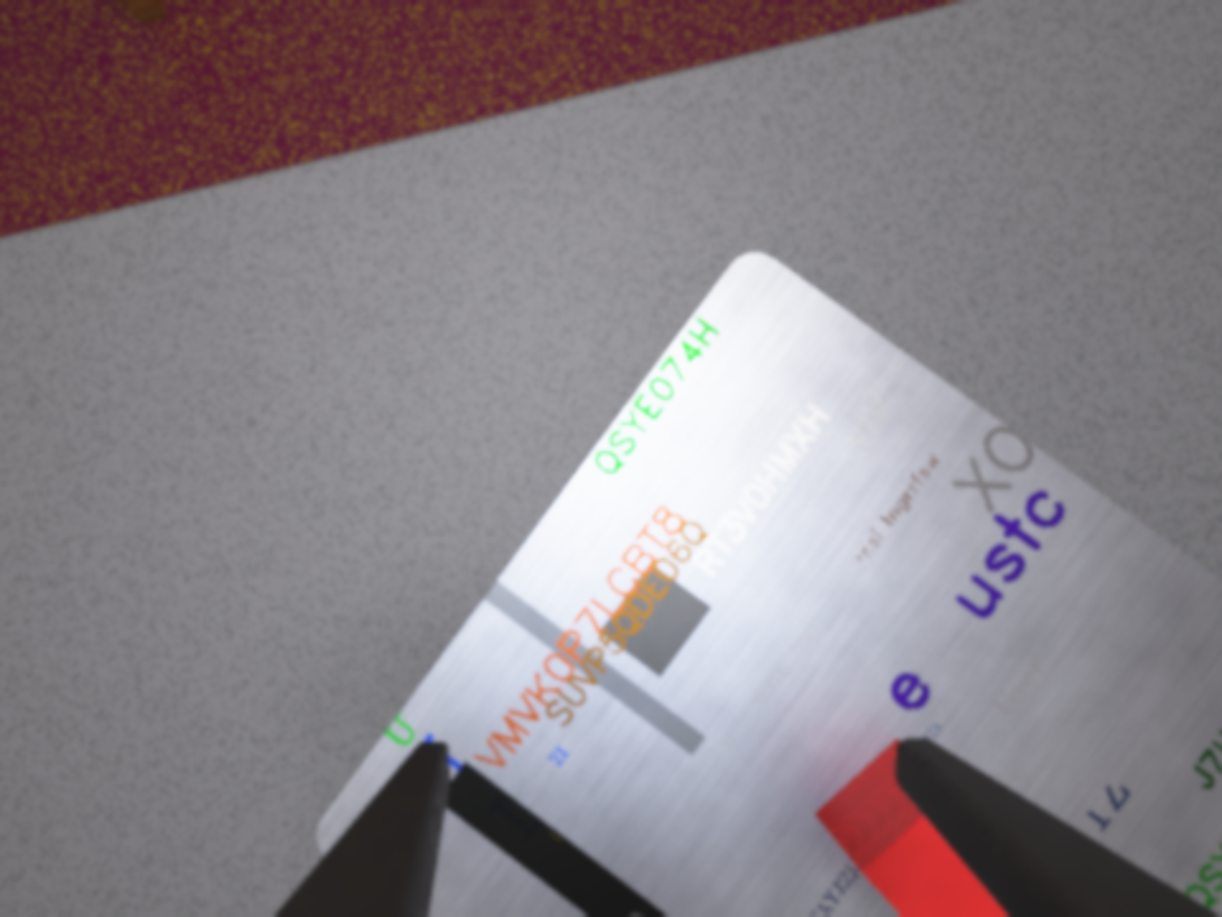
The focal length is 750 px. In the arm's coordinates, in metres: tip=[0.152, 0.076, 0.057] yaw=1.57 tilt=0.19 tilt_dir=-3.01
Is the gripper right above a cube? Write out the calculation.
Cube: pixel (902, 846)
Spot straight below the gripper: (613, 635)
Offset right in the image ≈ 0.083 m
Offset up in the image ≈ -0.056 m
Image right, in the arm's axes = (cos(yaw), sin(yaw)) = (cos(1.57), sin(1.57)) = (0.001, 1.000)
Image up, in the arm's axes = (-sin(yaw), cos(yaw)) = (-1.000, 0.001)
Move = offset right × image right + offset up × image up = 0.083 × (0.001, 1.000) + (-0.056) × (-1.000, 0.001) = (0.056, 0.083) m
Target = tip + move = (0.152, 0.076) + (0.056, 0.083) = (0.208, 0.159) m
Length of the move = √(0.056² + 0.083²) = 0.100 m
Lined up (within 0.02 m)? 0.100 ≥ 0.02, so no
